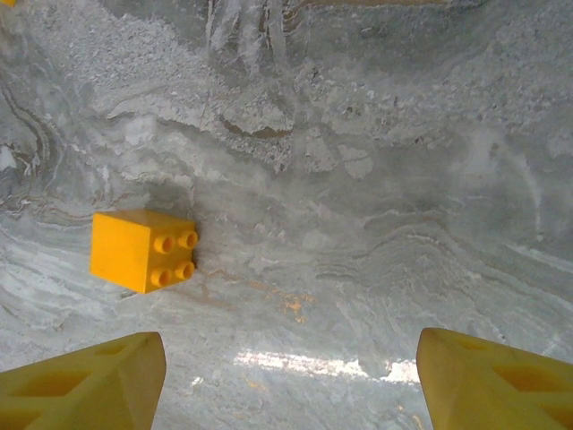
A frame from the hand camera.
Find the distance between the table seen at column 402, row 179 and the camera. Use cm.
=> 13.9
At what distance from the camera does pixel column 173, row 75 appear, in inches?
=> 7.2
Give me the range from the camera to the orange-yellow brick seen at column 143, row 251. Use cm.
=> 15.7
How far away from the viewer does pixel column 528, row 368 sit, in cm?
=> 7.0
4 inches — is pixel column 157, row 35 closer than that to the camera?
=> no
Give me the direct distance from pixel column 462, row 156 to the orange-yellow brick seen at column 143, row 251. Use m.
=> 0.138
